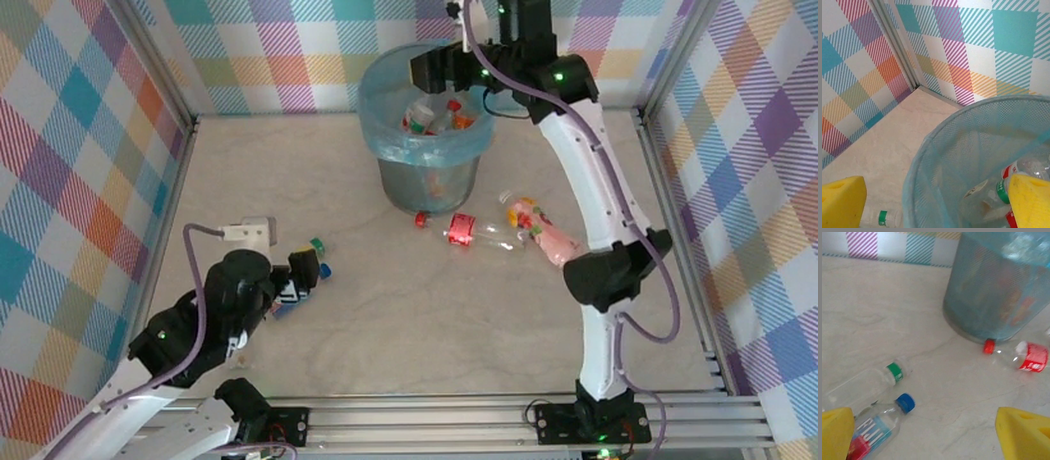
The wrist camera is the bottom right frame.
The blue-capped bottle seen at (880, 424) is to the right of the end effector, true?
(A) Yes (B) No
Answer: (B)
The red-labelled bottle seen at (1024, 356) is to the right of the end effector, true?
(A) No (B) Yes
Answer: (B)
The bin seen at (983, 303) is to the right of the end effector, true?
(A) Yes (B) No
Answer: (A)
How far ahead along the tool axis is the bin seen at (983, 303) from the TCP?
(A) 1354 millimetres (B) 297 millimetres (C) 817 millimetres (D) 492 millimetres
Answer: (B)
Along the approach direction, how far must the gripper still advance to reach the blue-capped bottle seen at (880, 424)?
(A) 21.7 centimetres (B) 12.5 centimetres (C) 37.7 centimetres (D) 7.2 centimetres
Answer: (B)
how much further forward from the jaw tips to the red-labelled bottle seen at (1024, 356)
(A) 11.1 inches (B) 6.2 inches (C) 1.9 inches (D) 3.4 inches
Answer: (A)
